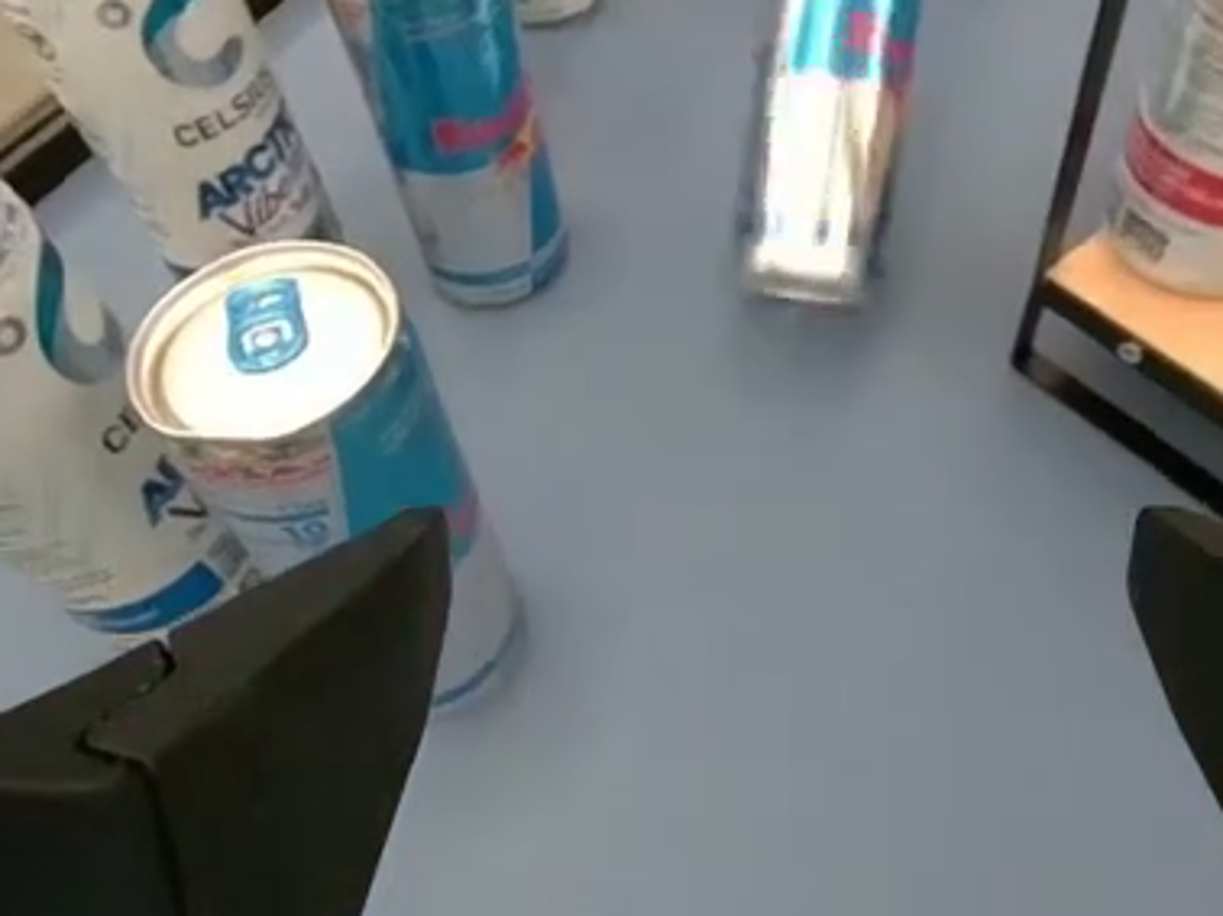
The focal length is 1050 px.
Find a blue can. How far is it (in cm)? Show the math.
Pixel: (833, 89)
Endpoints: (768, 70), (906, 93)
Size in pixels = sqrt((906 - 768)**2 + (93 - 70)**2) = 140 px
Physical size ~ 4.6 cm
Depth = focal length * physical size / size in pixels = 1050 * 4.6 / 140 = 34.5 cm
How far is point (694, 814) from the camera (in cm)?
26.9
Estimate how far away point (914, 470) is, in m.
0.330
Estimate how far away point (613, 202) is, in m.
0.405
